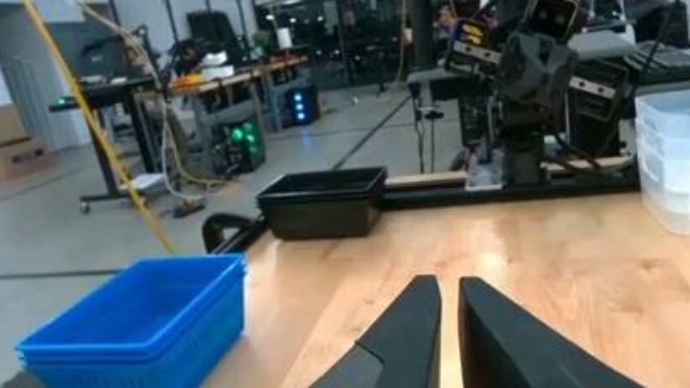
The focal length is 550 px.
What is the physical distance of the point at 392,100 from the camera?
5071mm

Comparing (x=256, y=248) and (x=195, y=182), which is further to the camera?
(x=195, y=182)

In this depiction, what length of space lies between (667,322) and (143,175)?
14.602 feet

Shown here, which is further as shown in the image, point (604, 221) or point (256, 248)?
point (256, 248)

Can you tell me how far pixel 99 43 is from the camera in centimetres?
394.8

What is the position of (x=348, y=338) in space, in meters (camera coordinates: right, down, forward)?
(0.004, 0.125, 0.474)

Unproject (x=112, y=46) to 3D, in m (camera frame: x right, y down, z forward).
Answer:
(-1.605, -1.024, 4.000)

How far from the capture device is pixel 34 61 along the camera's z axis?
19.417ft

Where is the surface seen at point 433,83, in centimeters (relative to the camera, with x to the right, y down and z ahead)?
(18.1, -22.3, 110.9)

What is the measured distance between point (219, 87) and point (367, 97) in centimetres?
159.0

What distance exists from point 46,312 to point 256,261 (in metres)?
2.395

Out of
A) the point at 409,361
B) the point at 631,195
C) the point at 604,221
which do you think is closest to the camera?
the point at 409,361

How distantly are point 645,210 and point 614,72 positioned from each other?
177 mm

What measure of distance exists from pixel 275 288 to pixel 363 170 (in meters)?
0.227

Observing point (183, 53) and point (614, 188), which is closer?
point (614, 188)

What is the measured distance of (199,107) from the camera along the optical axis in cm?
429.6

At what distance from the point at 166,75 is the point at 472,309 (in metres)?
4.227

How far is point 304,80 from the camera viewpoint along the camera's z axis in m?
5.067

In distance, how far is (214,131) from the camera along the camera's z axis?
4.396 m

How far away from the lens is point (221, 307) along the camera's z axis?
46.8 cm

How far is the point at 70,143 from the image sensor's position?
6155 millimetres

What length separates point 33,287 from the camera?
301.2cm

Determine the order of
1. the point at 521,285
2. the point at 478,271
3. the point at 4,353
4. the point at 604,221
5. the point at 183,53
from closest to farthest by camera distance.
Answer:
1. the point at 521,285
2. the point at 478,271
3. the point at 604,221
4. the point at 4,353
5. the point at 183,53
